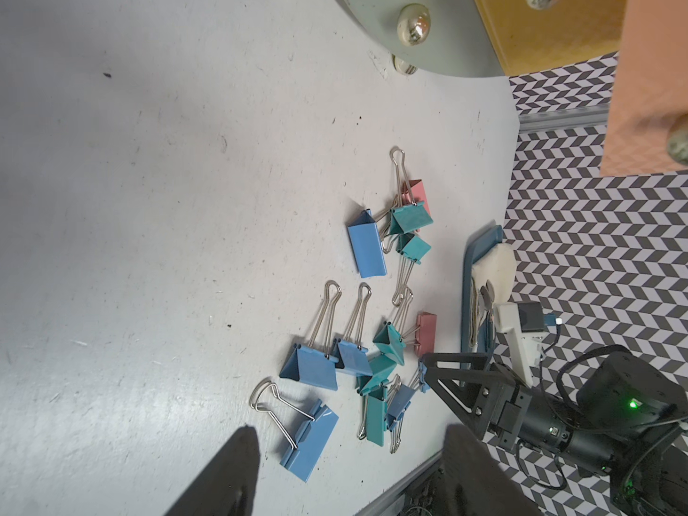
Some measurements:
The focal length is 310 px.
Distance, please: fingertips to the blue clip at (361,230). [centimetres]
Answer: 19.7
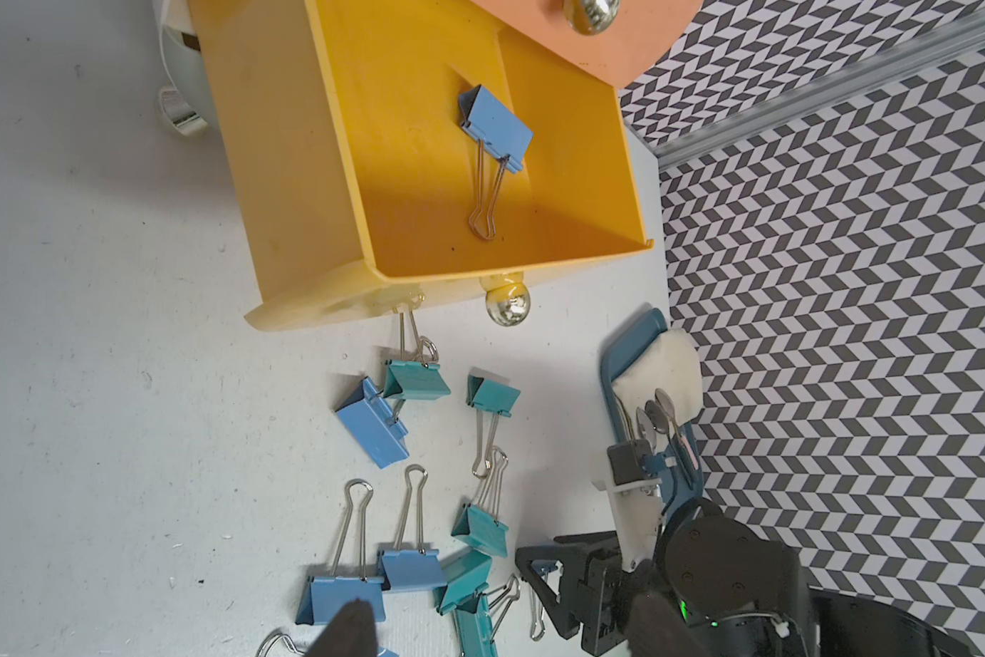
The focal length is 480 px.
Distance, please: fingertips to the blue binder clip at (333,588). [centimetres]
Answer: 23.3
